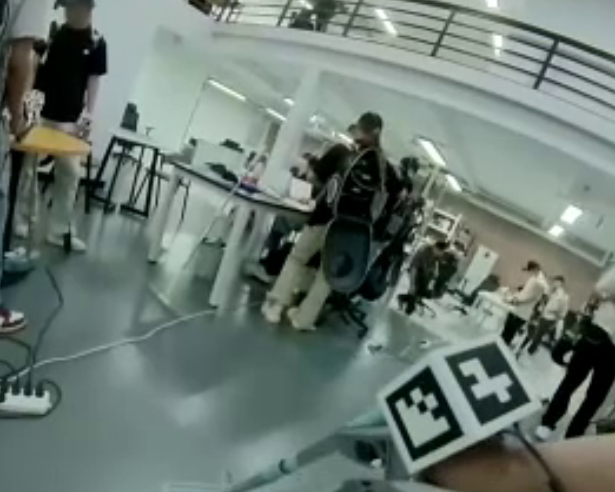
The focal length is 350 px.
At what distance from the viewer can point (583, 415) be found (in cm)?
189.0

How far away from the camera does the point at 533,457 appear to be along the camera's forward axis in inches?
7.43

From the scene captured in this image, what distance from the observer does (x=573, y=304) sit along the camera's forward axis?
5175 millimetres

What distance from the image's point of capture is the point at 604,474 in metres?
0.160

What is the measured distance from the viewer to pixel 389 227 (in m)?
2.440

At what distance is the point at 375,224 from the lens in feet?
7.521

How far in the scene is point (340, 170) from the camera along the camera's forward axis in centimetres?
222.4
